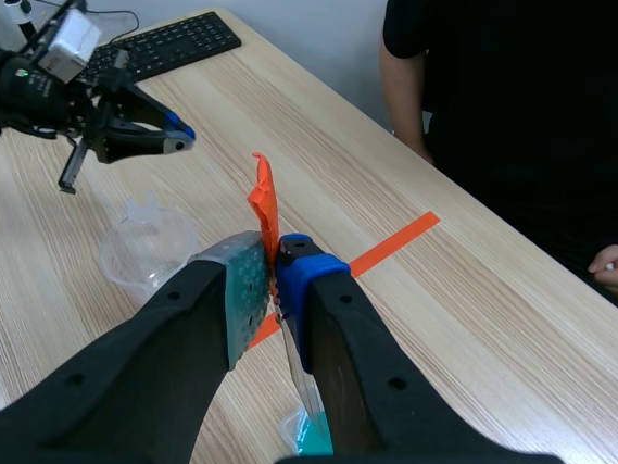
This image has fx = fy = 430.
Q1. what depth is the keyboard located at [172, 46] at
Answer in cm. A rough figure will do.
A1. ~76 cm.

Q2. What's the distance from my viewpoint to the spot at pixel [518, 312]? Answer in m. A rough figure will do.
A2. ~0.46 m.

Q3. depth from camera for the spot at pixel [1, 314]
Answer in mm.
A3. ~463 mm.

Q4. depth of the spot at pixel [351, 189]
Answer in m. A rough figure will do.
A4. ~0.57 m.

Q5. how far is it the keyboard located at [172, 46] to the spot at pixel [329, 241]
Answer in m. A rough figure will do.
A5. ~0.49 m.

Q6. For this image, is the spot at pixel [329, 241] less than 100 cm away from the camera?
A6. Yes.

